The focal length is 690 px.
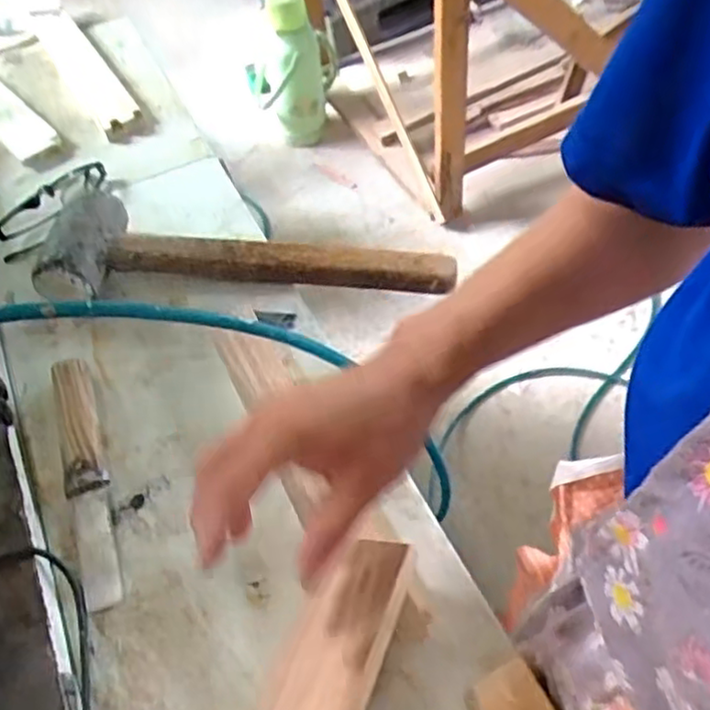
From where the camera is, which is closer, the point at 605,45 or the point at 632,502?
the point at 632,502

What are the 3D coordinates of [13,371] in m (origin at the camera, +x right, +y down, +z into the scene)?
(-0.284, 0.014, 0.574)

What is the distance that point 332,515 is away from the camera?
1.079ft

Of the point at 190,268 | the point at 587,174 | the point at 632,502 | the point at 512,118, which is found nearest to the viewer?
the point at 632,502

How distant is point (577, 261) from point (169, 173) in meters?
0.456

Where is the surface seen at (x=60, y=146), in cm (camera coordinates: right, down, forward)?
(-30.7, -21.7, 72.0)

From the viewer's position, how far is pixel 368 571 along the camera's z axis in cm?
40.0

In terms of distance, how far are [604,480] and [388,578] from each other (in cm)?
15.0

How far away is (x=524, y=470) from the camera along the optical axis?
4.090ft

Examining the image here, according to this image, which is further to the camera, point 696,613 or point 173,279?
point 173,279

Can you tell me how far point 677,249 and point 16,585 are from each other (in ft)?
1.415

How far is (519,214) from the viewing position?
1.664 m

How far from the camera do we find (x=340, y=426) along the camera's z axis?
0.329 meters

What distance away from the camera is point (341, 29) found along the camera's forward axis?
1.853 metres

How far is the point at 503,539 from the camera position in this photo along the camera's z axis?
1215mm

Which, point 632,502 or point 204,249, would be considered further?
point 204,249

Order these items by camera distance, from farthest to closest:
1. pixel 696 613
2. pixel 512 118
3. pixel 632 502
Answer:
pixel 512 118, pixel 632 502, pixel 696 613

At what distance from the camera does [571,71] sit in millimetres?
1750

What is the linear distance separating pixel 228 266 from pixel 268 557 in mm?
251

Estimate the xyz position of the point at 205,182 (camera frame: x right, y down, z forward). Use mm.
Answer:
(-142, -165, 659)

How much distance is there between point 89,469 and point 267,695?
0.203 metres

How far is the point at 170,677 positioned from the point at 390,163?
4.713ft

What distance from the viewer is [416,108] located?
169.1 centimetres
